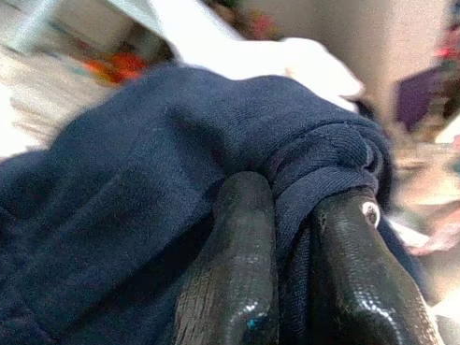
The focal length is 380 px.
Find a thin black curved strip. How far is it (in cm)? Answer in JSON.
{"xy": [381, 323], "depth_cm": 5.6}
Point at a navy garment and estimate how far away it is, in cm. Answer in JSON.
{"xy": [82, 237], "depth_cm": 10.5}
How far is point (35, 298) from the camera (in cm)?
10.8
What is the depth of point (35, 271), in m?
0.108
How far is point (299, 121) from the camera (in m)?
0.089
